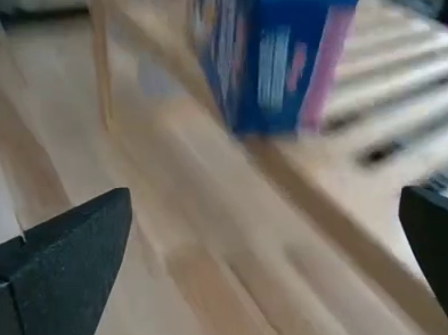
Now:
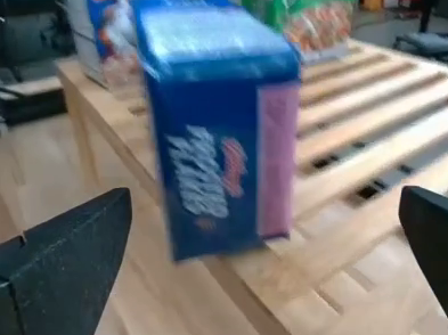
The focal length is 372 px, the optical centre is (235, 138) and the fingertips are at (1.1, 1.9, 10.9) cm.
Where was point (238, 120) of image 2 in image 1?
[310, 30]
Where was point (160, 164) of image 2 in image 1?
[245, 56]
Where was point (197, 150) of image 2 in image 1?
[276, 49]
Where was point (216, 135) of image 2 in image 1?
[292, 39]
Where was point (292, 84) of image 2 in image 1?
[353, 9]
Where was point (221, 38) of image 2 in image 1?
out of view
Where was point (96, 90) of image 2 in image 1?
[131, 3]
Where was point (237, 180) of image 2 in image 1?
[295, 79]
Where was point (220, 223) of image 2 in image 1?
[275, 108]
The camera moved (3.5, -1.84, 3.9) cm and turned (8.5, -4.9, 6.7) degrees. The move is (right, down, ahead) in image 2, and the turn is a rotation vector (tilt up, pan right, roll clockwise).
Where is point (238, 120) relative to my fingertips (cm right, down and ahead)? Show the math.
Match in image 1: (310, 30)
Lens distortion: small
Without the rotation = (310, 30) rotated by (-8.5, 4.9, -6.7) degrees = (331, 77)
Parallax in x = 331 − 238 = 93 px
Pixels from centre = 331 − 235 = 96 px
Depth = (focal length × move right − pixels from centre × move ahead) ÷ parallax = (372 × 3.5 − 96 × 3.9) ÷ 93 = (1302 − 374.4) ÷ 93 = 927.6 ÷ 93 = 10.0 cm
Right of the camera = (x − centre x) × depth ÷ focal length = (238 − 235) × 10.0 ÷ 372 = 0.1 cm
Down from the camera = (y − centre y) × depth ÷ focal length = (120 − 138) × 10.0 ÷ 372 = -0.5 cm
Offset = (right, down, depth) − fingertips = (0.1, -0.5, 10.0) − (1.1, 1.9, 10.9) = (-1.0, -2.4, -0.9) cm
Between the fingers? no
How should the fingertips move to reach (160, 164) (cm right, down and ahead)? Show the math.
Match in image 1: (245, 56)
Lens distortion: small
Without the rotation = (245, 56) rotated by (-8.5, 4.9, -6.7) degrees = (270, 110)
Parallax in x = 270 − 160 = 110 px
Pixels from centre = 270 − 235 = 35 px
Depth = (focal length × move right − pixels from centre × move ahead) ÷ parallax = (372 × 3.5 − 35 × 3.9) ÷ 110 = (1302 − 136.5) ÷ 110 = 1165.5 ÷ 110 = 10.6 cm
Right of the camera = (x − centre x) × depth ÷ focal length = (160 − 235) × 10.6 ÷ 372 = -2.1 cm
Down from the camera = (y − centre y) × depth ÷ focal length = (164 − 138) × 10.6 ÷ 372 = 0.7 cm
Offset = (right, down, depth) − fingertips = (-2.1, 0.7, 10.6) − (1.1, 1.9, 10.9) = (-3.2, -1.2, -0.3) cm
Between the fingers? maybe
